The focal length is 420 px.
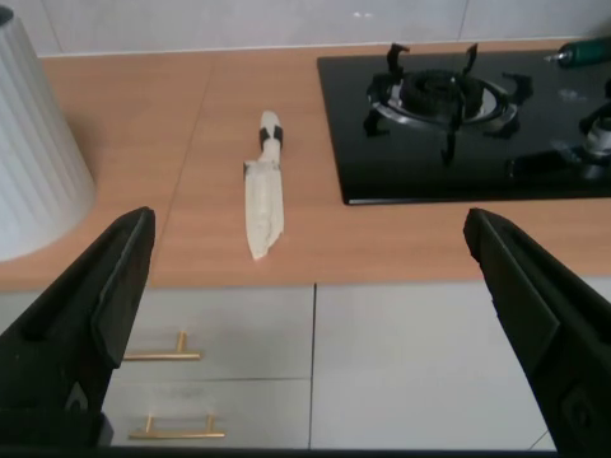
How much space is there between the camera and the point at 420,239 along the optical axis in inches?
17.36

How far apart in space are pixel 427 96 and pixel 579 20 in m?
0.479

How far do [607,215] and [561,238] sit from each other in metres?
0.071

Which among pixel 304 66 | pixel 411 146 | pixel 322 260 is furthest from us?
pixel 304 66

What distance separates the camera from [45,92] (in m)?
0.367

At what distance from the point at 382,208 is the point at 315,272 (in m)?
0.121

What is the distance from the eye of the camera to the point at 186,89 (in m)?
0.674

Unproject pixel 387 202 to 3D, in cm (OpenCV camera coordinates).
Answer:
(9.2, -3.0, 47.8)

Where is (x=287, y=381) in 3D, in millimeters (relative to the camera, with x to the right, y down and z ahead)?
(-29, 230, 624)

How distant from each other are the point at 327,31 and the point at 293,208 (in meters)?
0.508

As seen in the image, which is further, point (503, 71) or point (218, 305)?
point (503, 71)

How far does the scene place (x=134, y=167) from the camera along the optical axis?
0.522m

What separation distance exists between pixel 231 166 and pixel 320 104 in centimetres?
20.2

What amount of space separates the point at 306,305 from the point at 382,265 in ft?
0.343

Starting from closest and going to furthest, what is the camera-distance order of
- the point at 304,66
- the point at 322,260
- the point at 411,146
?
the point at 322,260
the point at 411,146
the point at 304,66

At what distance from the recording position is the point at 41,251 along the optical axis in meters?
0.411

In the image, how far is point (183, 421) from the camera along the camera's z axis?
0.724 meters

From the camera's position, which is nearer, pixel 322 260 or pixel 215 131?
pixel 322 260

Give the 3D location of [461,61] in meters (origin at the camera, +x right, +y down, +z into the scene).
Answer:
(0.275, -0.297, 0.745)

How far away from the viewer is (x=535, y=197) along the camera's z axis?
48.6 cm

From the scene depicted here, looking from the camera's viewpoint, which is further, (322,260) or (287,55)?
(287,55)

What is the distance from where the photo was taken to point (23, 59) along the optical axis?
337mm

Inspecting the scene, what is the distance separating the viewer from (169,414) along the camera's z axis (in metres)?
0.696
